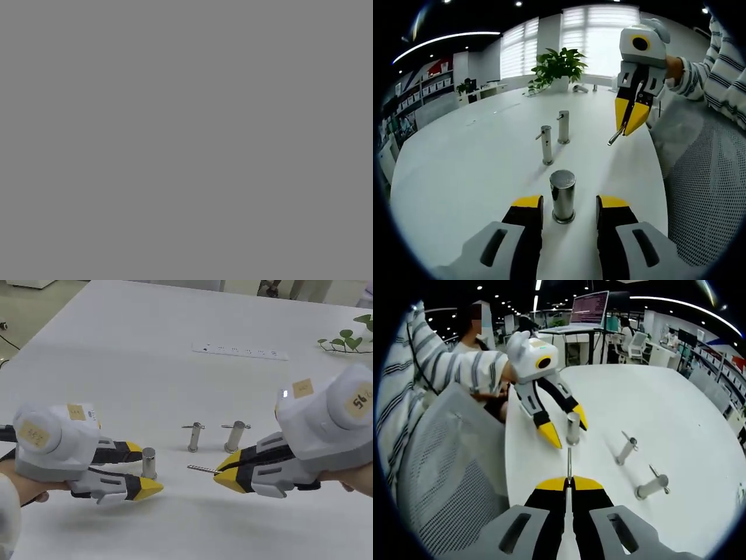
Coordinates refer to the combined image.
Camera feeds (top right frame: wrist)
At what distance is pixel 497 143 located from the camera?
0.804ft

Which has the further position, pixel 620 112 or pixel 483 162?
pixel 483 162

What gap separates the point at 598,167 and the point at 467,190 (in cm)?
21.5

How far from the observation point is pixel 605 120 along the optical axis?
1.255ft

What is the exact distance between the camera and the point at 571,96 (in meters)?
0.720

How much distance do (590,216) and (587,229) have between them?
0.058 ft

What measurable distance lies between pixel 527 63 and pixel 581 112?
10.653ft

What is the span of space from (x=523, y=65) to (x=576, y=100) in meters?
3.159

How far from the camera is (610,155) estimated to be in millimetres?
219

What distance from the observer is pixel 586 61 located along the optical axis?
205.8cm

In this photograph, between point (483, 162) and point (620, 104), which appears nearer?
point (620, 104)

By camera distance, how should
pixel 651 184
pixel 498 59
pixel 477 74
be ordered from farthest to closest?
pixel 477 74, pixel 498 59, pixel 651 184

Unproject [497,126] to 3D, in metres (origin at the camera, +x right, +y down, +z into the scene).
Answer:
(-0.212, -0.049, 0.328)

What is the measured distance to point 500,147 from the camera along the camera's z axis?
23.3 cm

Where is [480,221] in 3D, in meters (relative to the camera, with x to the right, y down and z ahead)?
(-0.104, 0.094, 0.097)

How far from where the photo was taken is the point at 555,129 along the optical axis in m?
0.311

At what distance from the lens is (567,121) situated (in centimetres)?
23.3

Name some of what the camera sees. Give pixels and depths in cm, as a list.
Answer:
- bare metal pin (562, 195): 8.7 cm
